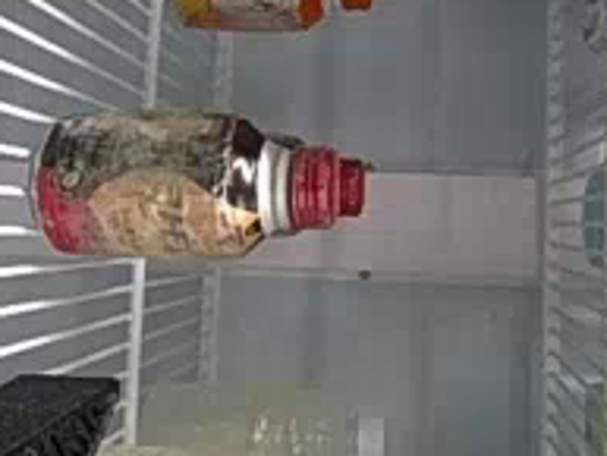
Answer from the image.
estimated depth of the point at [187, 86]:
0.568 meters.
softly shaded back wall in frame:
Yes.
depth at the point at [168, 275]:
0.564 meters.
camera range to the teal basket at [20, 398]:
Teal basket not visible.
